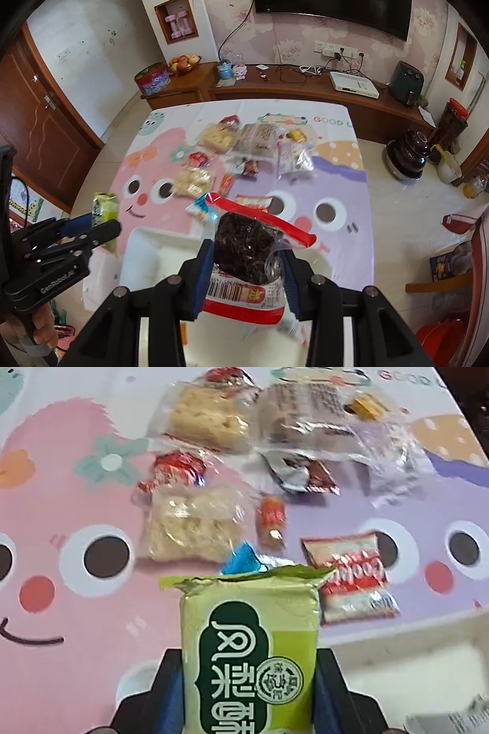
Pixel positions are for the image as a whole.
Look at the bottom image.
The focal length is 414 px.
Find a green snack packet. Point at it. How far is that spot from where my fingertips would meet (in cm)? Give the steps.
Where the fingertips would meet: at (240, 665), depth ≈ 13.1 cm
Green snack packet: at (250, 674), depth ≈ 10.6 cm
Ahead = object depth − fingertip depth = 10.6 − 13.1 = -2.5 cm
Right of the fingertips ≈ 0.2 cm
Down from the fingertips ≈ -0.4 cm
Straight-line distance = √(ahead² + right² + down²) = √((-2.5)² + 0.2² + (-0.4)²) = 2.5 cm
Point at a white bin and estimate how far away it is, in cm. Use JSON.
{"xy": [433, 661], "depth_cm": 32.4}
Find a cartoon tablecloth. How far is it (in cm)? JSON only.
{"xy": [31, 520], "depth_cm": 35.3}
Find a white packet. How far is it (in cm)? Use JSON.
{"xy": [473, 725], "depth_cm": 24.7}
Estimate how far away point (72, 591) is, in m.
0.33
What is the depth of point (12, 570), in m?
0.33
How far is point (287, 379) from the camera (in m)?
0.47
